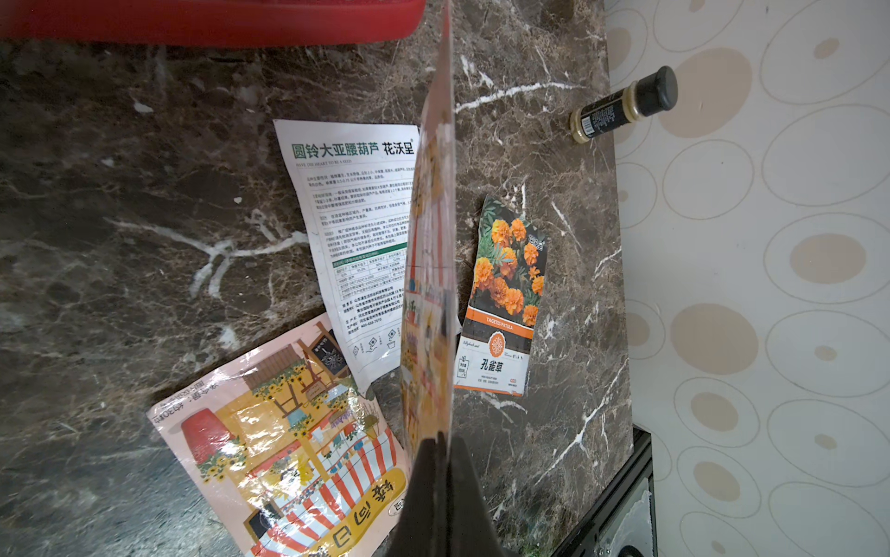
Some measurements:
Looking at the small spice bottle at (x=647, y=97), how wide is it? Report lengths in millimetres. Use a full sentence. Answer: The real-world width of the small spice bottle at (x=647, y=97) is close to 35mm.
